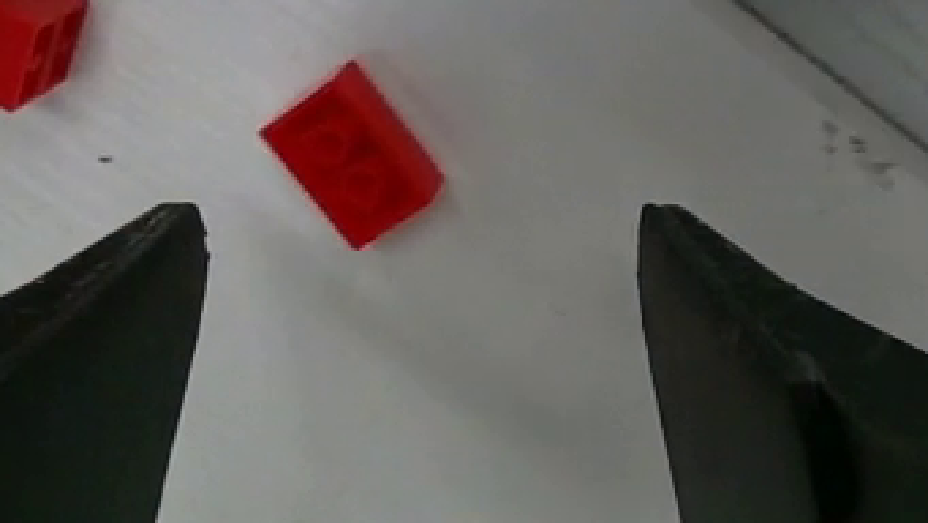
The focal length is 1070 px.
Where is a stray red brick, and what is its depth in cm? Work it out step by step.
Location: (352, 153)
Edge pixels: (307, 96), (406, 222)
Size in the image = sqrt((406 - 307)^2 + (222 - 96)^2) = 160 px
Real size ≈ 2.4 cm
Depth = focal length * real size / size in the image = 1070 * 2.4 / 160 = 16.1 cm
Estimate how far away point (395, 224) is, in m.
0.161
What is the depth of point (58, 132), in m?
0.178
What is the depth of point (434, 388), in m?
0.181
